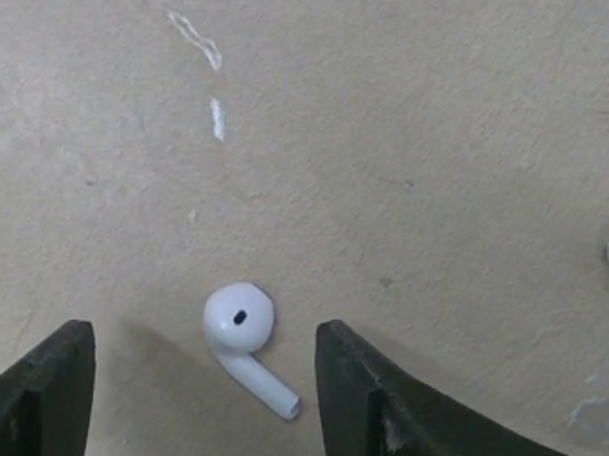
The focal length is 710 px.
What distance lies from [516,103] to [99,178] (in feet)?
0.317

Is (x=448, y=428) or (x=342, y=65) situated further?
(x=342, y=65)

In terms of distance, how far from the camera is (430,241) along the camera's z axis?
0.544ft

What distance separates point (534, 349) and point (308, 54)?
0.085 metres

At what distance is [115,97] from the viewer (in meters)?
0.163

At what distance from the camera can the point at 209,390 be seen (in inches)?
6.42

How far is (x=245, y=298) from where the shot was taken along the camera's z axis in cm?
15.6

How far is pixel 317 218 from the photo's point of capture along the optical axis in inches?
6.48

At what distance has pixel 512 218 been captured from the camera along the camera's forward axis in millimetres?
167

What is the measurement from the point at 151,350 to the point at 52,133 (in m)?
0.056

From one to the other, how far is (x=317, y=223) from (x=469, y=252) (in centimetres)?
3.5

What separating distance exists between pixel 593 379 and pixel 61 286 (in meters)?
0.124

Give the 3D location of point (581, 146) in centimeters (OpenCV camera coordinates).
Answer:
(6.1, -1.8, 16.8)

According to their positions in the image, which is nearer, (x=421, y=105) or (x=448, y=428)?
(x=448, y=428)

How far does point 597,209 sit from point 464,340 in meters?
0.042

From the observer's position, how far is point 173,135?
163mm

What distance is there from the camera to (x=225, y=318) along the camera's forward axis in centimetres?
15.2

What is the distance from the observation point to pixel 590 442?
0.549 feet

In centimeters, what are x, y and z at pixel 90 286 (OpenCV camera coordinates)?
(-5.1, 1.4, 16.2)

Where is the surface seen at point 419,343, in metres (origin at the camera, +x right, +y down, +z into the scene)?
(0.026, 0.027, 0.166)
